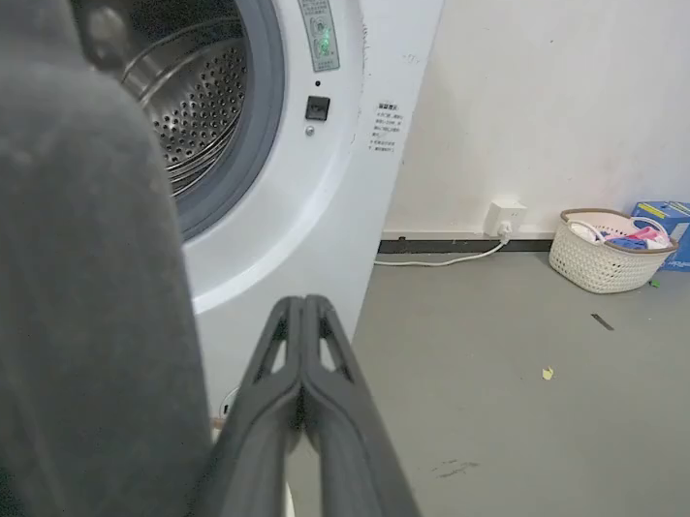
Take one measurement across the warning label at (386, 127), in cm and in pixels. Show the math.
True size ~ 4.6 cm
Opposite edges: (382, 151), (392, 103)
Size in pixels = sqrt((392 - 382)**2 + (151 - 103)**2) = 49 px
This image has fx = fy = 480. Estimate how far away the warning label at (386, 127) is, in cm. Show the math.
Distance = focal length * true size / size in pixels = 480 * 4.6 / 49 = 45.1 cm
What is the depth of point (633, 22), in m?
1.056
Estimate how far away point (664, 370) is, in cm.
101.8
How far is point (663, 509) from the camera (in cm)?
71.3
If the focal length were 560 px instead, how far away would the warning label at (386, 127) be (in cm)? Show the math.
Distance = focal length * true size / size in pixels = 560 * 4.6 / 49 = 52.6 cm
